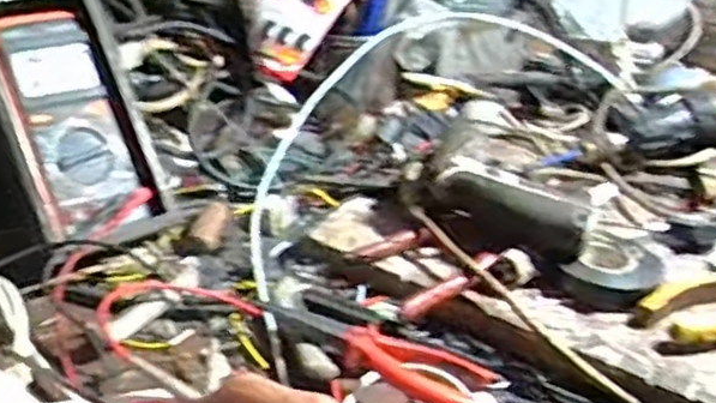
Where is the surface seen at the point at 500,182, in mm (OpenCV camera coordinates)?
(96, -12, 578)

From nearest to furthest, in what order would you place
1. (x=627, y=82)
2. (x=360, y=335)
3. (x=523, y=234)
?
(x=360, y=335), (x=523, y=234), (x=627, y=82)

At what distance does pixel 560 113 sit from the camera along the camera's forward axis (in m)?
0.825

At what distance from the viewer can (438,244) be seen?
595 mm

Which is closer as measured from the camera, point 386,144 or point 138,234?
point 138,234

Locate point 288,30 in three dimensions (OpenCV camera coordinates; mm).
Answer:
(-64, -153, 740)

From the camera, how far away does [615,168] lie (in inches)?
28.35

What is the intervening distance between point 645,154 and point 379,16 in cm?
26.9

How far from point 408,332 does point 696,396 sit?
0.172 m

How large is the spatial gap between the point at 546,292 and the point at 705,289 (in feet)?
0.344

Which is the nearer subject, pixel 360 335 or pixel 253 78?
pixel 360 335

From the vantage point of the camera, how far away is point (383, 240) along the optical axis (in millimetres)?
596

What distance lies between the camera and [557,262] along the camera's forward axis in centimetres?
56.7

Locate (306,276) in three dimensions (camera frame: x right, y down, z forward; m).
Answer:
(-0.039, 0.055, 0.594)

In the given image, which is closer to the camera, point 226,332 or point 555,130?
point 226,332

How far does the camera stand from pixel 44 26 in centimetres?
58.5

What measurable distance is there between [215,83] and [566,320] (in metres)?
0.372

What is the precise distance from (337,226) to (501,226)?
12.1cm

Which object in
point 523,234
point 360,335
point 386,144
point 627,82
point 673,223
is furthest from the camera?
point 627,82

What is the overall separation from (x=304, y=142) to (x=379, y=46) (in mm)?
133

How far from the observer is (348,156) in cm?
75.1

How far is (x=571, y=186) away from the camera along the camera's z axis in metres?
0.704

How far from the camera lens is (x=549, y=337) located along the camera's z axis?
0.527 m
